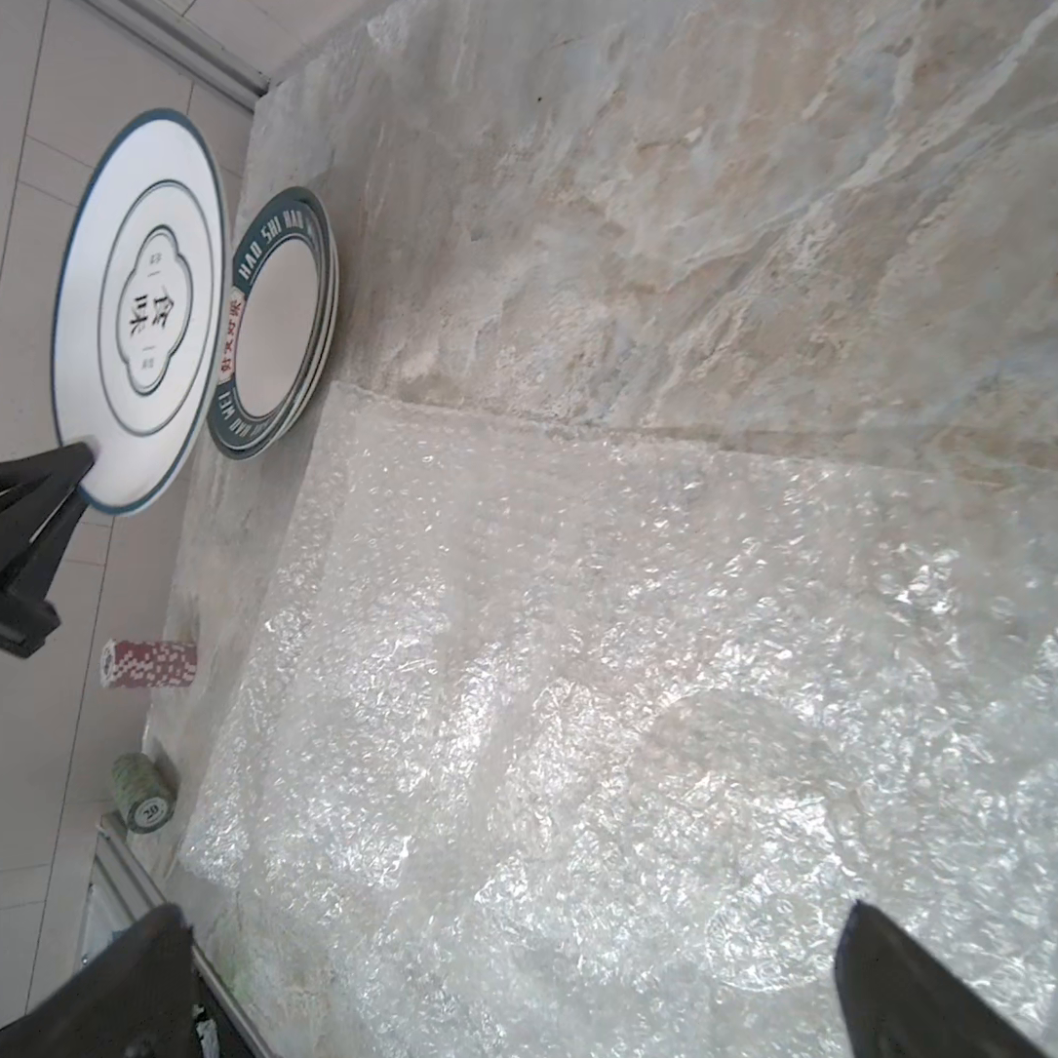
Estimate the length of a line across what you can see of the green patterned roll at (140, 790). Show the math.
Actual size ≈ 7.4 cm
Opposite edges: (123, 754), (159, 828)
Apparent size = √((159 − 123)² + (828 − 754)²) = 82 px
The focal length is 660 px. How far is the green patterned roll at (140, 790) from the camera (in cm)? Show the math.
Distance = focal length × actual size ÷ apparent size = 660 × 7.4 ÷ 82 = 59.6 cm
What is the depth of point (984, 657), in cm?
20.5
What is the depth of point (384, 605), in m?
0.422
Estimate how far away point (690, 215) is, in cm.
30.1
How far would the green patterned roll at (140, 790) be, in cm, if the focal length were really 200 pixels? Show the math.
Distance = focal length × actual size ÷ apparent size = 200 × 7.4 ÷ 82 = 18.0 cm
